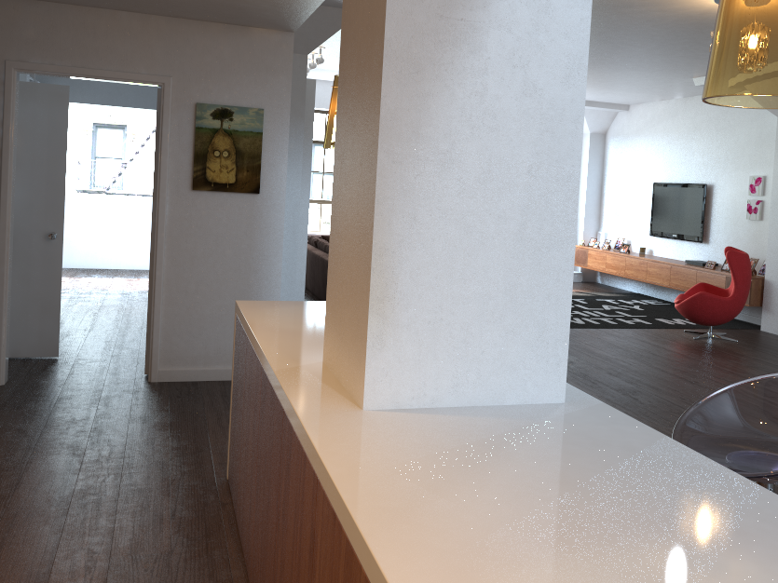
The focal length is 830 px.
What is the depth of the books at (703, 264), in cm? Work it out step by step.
Endpoints: (684, 263), (717, 264)
Real span: about 45.1 cm
Apparent span = sqrt((717 - 684)^2 + (264 - 263)^2) = 33 px
Distance from the camera = focal length * real span / apparent span = 830 * 45.1 / 33 = 1134.3 cm
